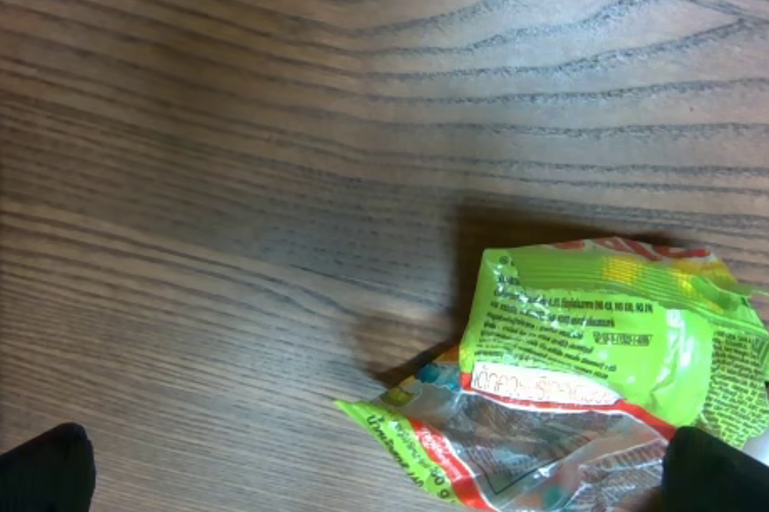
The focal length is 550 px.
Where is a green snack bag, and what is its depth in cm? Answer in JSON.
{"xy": [620, 348], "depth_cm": 16.2}
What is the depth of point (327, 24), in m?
0.179
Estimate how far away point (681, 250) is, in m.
0.192
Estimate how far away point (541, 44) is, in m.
0.177
